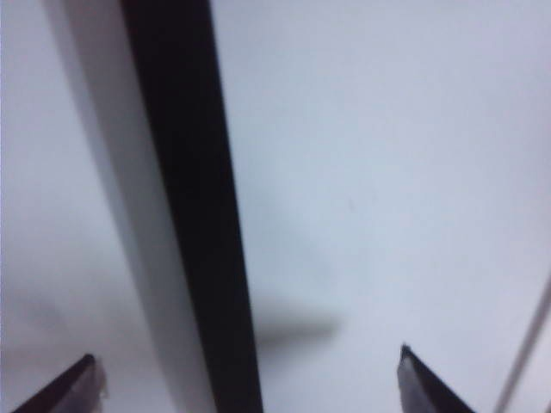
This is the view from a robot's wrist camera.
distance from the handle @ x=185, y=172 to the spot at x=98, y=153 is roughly 1.9 cm
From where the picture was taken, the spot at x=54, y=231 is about 9.4 cm away.
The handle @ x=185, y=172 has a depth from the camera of 9.2 cm.
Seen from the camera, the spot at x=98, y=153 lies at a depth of 8.7 cm.
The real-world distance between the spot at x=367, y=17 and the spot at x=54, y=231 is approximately 8.5 cm.
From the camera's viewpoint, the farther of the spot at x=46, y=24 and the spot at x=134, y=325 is the spot at x=134, y=325.
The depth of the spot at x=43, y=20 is 7.1 cm.
